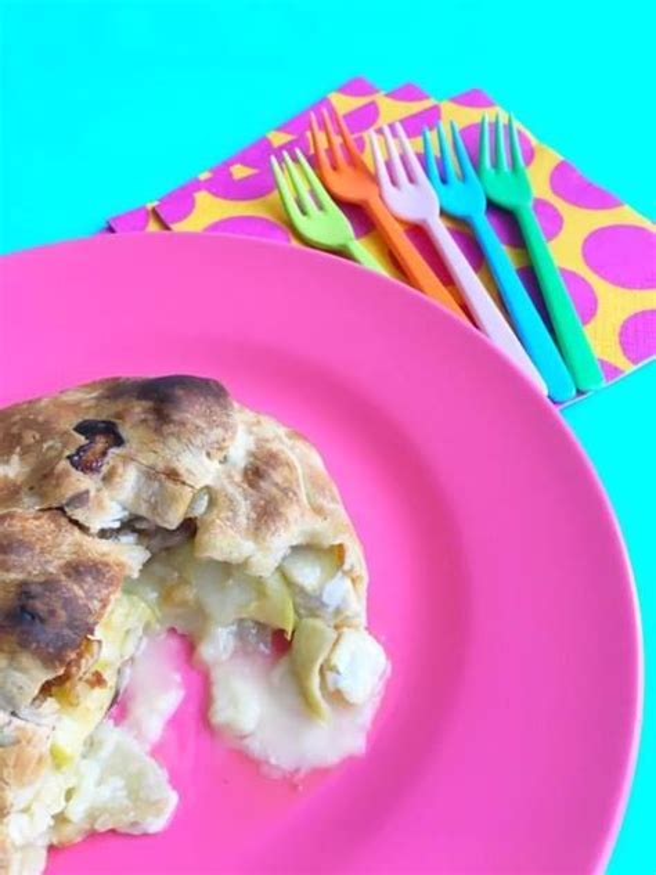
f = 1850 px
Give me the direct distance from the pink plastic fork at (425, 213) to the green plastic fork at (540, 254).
Roughly 4.2 centimetres

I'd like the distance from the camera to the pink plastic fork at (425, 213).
Roughly 61.0 centimetres

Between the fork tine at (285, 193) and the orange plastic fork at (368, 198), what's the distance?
Roughly 2.8 centimetres

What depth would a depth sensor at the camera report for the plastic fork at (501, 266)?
Roughly 59.2 centimetres

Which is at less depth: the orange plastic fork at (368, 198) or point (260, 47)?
The orange plastic fork at (368, 198)

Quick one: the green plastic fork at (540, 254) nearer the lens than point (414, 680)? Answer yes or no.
No

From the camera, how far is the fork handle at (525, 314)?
Roughly 57.8 centimetres

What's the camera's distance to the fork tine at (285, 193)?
Roughly 61.4 centimetres

